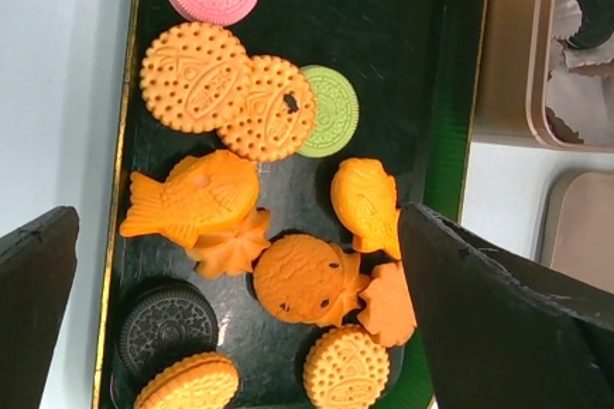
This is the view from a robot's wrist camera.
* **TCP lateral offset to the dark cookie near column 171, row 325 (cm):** 3 to the left
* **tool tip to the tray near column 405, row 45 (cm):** 19
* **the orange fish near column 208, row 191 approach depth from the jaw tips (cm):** 6
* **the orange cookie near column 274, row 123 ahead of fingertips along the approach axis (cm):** 9
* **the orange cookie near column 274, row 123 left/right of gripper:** right
